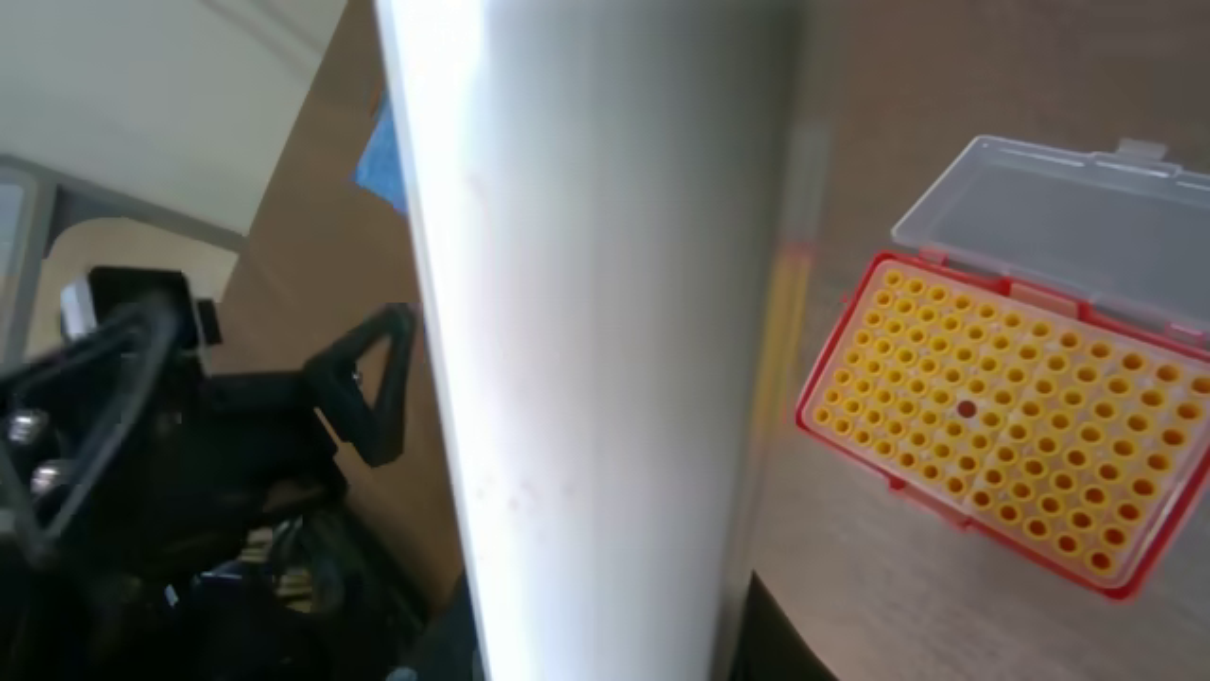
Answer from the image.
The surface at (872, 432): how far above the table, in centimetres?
It's 5.8 centimeters up.
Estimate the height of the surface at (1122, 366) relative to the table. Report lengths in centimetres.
Its height is 5.7 centimeters.
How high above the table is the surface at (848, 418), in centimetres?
It's 5.8 centimeters up.
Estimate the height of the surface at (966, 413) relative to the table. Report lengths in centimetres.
It's 5.6 centimeters up.
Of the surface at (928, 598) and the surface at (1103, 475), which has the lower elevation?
It's the surface at (928, 598).
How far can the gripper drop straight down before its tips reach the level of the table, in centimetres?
The tips are 23.9 centimeters up.
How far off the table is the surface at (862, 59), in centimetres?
It's 0.0 centimeters up.
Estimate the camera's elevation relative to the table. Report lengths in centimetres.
The camera is at 32.3 centimeters.
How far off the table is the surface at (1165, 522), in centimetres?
Its height is 5.6 centimeters.
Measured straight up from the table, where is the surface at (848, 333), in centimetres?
Its height is 5.8 centimeters.
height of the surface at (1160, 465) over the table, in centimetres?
It's 5.2 centimeters up.
